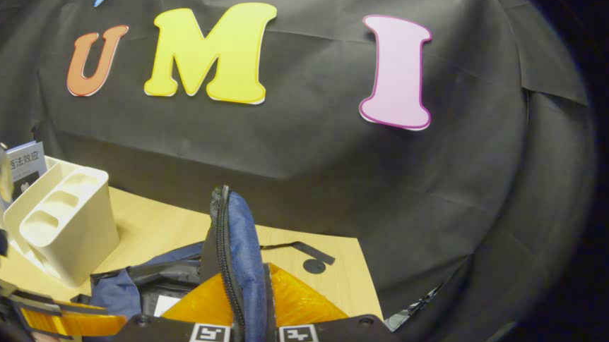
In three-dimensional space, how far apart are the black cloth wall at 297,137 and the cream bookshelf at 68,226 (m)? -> 0.473 m
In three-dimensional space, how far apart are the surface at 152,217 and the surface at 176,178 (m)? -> 0.139 m
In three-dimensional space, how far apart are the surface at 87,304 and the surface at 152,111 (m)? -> 0.543 m
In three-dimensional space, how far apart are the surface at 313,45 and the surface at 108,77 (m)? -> 0.617 m
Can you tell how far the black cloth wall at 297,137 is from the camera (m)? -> 0.492 m
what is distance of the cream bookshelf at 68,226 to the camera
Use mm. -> 193 mm
